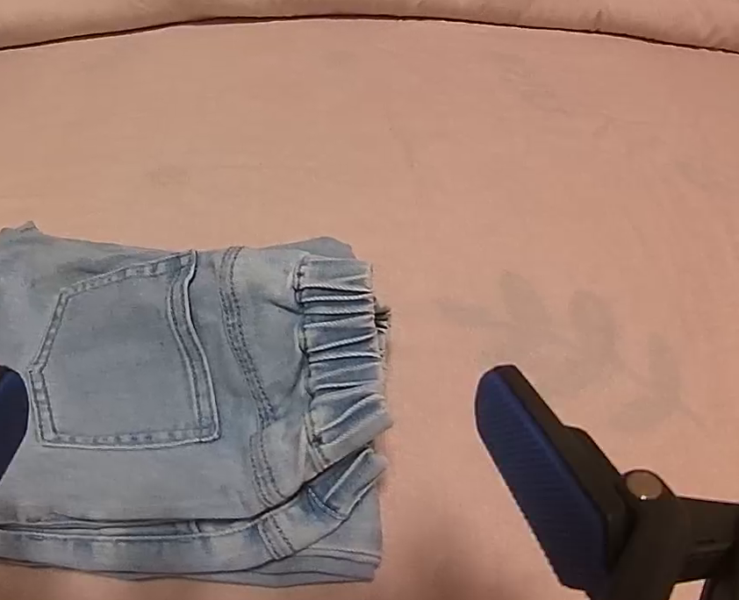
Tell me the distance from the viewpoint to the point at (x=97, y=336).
252 mm
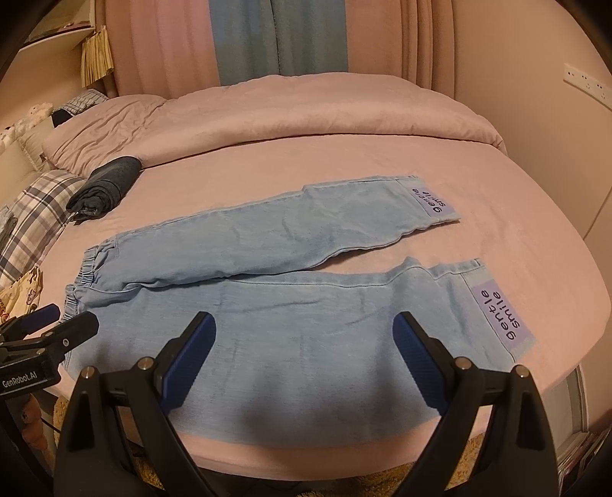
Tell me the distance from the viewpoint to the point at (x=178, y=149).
582 mm
